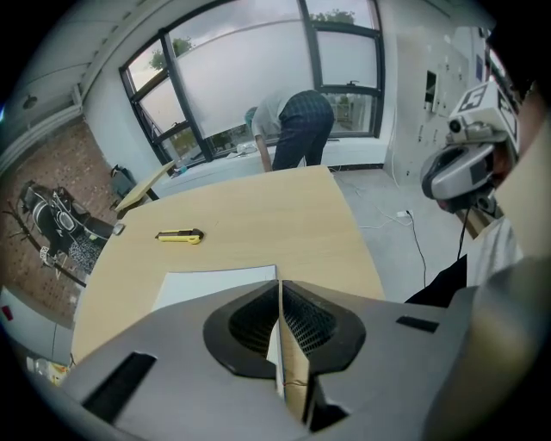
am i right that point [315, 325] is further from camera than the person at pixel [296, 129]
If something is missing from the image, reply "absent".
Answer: No.
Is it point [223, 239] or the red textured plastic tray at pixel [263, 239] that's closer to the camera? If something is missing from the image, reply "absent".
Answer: absent
